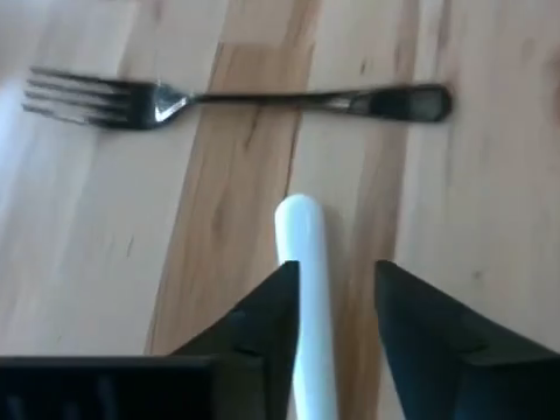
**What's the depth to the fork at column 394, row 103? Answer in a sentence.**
From where the picture was taken, the fork at column 394, row 103 is about 153 millimetres away.

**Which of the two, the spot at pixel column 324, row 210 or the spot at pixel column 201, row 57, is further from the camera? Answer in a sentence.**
Of the spot at pixel column 324, row 210 and the spot at pixel column 201, row 57, the more distant from the viewpoint is the spot at pixel column 201, row 57.

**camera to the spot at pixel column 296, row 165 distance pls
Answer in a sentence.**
The picture puts the spot at pixel column 296, row 165 at a depth of 154 millimetres.

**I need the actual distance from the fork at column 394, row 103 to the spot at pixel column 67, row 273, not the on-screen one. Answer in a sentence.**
From the fork at column 394, row 103 to the spot at pixel column 67, row 273 it is 150 millimetres.

